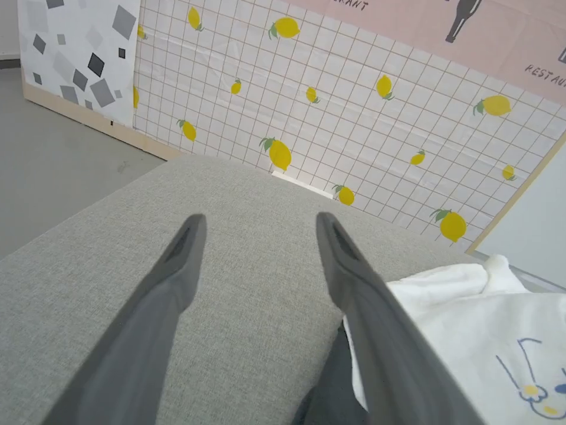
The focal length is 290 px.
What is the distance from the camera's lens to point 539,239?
1.132 m

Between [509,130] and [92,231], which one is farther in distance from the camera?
[509,130]

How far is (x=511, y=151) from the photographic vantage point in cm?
84.4

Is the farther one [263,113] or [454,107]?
[263,113]

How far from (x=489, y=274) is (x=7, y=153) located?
128.9 centimetres

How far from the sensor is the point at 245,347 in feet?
0.712

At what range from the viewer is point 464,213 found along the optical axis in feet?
3.124

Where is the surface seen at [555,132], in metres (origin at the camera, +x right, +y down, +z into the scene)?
(0.711, -0.209, 0.802)

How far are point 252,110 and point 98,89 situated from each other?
2.049 feet

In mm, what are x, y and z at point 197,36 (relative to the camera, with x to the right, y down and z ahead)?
(-268, -553, 860)

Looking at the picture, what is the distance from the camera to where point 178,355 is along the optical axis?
0.195 m

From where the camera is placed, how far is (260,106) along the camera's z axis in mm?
928

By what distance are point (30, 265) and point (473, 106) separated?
988 millimetres

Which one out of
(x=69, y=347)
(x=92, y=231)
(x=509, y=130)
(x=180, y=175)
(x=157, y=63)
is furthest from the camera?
(x=157, y=63)

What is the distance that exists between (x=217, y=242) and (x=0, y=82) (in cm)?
170.7

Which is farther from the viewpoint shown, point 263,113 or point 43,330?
point 263,113

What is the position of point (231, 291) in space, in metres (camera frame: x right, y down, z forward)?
(-0.046, 0.069, 0.255)

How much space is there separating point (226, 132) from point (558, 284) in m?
1.389

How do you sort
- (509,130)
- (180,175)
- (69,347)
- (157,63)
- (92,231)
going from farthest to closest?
1. (157,63)
2. (509,130)
3. (180,175)
4. (92,231)
5. (69,347)

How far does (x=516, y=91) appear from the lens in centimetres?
77.8

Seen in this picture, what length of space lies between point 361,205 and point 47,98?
1342 millimetres

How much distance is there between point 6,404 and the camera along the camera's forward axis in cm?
14.0

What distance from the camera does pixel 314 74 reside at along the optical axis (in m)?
0.852
